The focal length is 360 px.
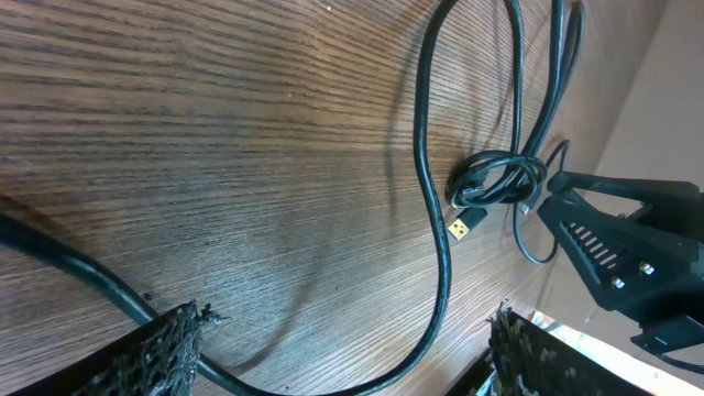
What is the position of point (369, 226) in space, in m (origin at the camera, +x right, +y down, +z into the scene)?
(0.009, 0.014, 0.191)

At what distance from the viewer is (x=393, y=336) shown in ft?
0.888

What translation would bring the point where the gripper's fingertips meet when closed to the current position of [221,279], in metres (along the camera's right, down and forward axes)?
(-0.047, -0.004, 0.035)

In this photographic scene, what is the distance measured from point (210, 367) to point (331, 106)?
11.1 centimetres

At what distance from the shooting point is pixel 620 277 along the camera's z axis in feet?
0.713

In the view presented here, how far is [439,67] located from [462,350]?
0.400 meters

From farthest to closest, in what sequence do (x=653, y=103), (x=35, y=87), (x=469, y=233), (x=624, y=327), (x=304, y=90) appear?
(x=624, y=327) > (x=653, y=103) > (x=469, y=233) > (x=304, y=90) > (x=35, y=87)

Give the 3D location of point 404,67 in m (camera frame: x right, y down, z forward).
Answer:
(0.024, -0.061, 0.165)

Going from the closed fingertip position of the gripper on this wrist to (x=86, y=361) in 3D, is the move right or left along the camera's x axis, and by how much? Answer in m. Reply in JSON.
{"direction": "left", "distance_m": 0.046}

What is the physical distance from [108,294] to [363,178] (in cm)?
11.0

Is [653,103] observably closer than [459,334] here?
No

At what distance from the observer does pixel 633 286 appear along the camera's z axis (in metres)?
0.212

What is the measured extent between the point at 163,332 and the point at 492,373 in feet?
1.951

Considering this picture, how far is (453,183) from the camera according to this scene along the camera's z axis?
24.5 centimetres

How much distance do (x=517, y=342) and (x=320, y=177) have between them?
94 mm

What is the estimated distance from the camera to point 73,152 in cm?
8.4

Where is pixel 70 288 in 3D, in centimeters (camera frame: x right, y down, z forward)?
(-7.5, 2.4, 9.4)

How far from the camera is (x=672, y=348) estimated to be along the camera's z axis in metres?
0.207

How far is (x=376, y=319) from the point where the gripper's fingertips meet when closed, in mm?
152

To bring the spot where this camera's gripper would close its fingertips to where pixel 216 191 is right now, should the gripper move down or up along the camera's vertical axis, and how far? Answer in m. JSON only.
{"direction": "up", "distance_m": 0.036}

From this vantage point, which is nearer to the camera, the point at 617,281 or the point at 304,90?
the point at 304,90

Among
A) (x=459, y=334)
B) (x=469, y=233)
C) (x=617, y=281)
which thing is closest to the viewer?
(x=617, y=281)

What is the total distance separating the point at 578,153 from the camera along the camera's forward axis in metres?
0.567

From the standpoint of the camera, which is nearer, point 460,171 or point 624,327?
point 460,171

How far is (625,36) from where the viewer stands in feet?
1.684

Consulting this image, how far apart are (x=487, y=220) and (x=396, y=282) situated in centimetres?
14.8

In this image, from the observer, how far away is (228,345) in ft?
0.476
